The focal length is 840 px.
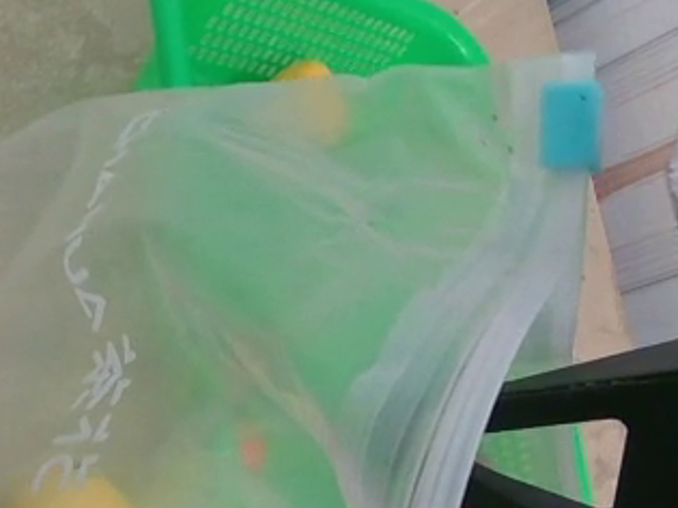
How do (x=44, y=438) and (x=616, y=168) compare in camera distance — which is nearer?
(x=44, y=438)

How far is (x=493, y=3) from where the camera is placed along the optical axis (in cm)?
80.3

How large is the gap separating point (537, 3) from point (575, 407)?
2.495 feet

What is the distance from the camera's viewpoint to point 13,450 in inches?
14.03

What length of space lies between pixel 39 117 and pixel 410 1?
23.1 centimetres

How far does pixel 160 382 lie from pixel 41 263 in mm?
80

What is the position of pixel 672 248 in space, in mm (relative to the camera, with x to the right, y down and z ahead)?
(336, -6, 825)

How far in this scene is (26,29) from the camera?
46.1cm

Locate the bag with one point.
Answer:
(216, 345)

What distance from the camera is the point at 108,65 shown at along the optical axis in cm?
48.7

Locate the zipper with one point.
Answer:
(573, 125)

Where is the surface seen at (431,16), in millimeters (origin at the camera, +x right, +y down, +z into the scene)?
(60, -151, 543)

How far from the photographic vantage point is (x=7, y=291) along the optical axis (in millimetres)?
382

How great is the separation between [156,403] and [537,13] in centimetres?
64.6

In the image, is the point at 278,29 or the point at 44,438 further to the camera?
the point at 278,29

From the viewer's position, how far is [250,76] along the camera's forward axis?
537 mm

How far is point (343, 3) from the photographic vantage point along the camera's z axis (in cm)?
50.5

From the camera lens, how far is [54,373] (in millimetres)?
369
